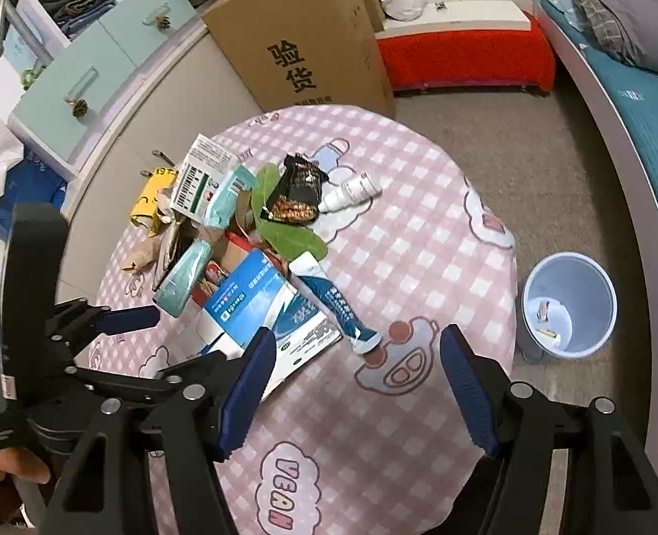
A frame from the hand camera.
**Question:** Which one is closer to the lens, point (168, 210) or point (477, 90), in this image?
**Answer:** point (168, 210)

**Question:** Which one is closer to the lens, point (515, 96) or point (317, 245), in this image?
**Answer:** point (317, 245)

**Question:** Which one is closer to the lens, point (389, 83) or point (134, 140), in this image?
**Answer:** point (134, 140)

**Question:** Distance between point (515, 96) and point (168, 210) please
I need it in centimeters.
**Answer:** 148.6cm

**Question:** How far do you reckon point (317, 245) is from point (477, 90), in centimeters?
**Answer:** 142.3cm

